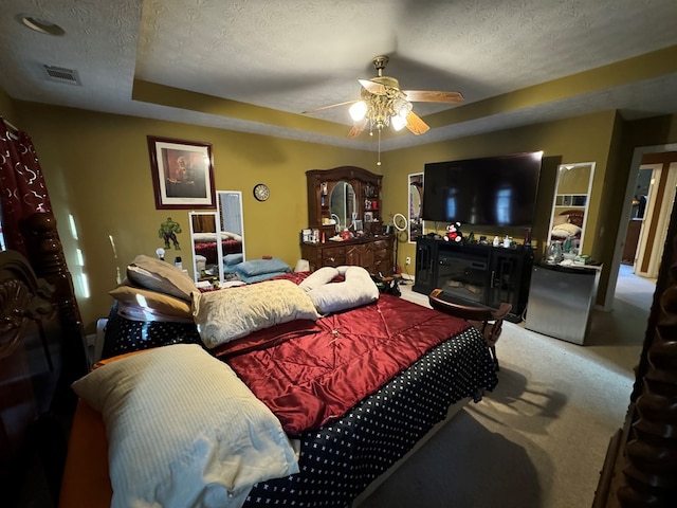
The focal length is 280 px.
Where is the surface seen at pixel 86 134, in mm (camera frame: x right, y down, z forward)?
(-2521, -1189, 2748)

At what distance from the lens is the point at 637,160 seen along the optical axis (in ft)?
10.7

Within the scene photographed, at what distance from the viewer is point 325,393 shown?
1.21 metres

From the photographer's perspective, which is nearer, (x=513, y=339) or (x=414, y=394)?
(x=414, y=394)

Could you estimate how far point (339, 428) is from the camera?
109 centimetres

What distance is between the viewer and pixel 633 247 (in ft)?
20.0

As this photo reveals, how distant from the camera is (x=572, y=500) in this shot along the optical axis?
56.5 inches

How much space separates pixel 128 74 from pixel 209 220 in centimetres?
172

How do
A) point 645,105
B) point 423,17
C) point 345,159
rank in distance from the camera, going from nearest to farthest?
point 423,17
point 645,105
point 345,159

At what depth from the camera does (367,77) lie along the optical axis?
266cm

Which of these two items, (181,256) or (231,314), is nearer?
(231,314)

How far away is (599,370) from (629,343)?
2.80ft

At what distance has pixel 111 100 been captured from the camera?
2.53 m

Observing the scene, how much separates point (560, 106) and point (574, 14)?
1312 millimetres

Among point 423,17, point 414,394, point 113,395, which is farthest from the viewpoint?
point 423,17

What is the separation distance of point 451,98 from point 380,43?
0.70 metres

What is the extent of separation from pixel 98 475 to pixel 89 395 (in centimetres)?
31

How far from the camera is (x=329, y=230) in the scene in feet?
14.9

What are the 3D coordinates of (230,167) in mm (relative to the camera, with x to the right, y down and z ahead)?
(-1417, -1126, 3594)

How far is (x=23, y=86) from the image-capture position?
2188 mm

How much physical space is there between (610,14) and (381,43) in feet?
4.79

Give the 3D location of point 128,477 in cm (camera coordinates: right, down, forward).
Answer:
(-53, 57, 70)

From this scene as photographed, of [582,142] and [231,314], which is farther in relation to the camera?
[582,142]
